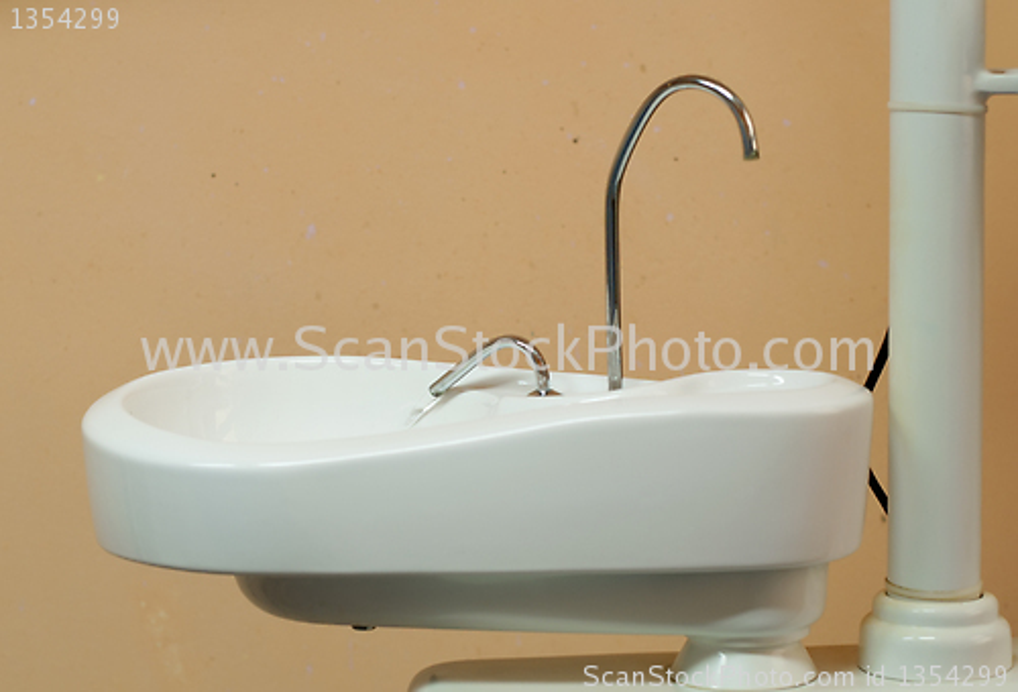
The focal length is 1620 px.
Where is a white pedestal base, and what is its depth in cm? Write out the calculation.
Pixel: (935, 636)
Opposite edges: (860, 638), (1010, 633)
Apparent size = sqrt((1010 - 860)**2 + (638 - 633)**2) = 150 px
Real size ~ 8.3 cm
Distance from the camera = focal length * real size / apparent size = 1620 * 8.3 / 150 = 89.6 cm
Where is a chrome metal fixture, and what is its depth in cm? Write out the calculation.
Pixel: (489, 351)
Opposite edges: (428, 387), (546, 361)
Apparent size = sqrt((546 - 428)**2 + (387 - 361)**2) = 121 px
Real size ~ 7.5 cm
Distance from the camera = focal length * real size / apparent size = 1620 * 7.5 / 121 = 100.4 cm
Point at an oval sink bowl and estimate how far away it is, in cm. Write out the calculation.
Pixel: (493, 493)
Opposite edges: (90, 475), (860, 511)
Apparent size = sqrt((860 - 90)**2 + (511 - 475)**2) = 771 px
Real size ~ 37.9 cm
Distance from the camera = focal length * real size / apparent size = 1620 * 37.9 / 771 = 79.6 cm
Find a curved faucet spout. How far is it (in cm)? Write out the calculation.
Pixel: (617, 194)
Opposite edges: (609, 385), (699, 80)
Apparent size = sqrt((699 - 609)**2 + (385 - 80)**2) = 318 px
Real size ~ 18.8 cm
Distance from the camera = focal length * real size / apparent size = 1620 * 18.8 / 318 = 95.8 cm
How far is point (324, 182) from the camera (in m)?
1.286
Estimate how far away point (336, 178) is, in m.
1.285
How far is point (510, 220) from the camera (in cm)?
128.0
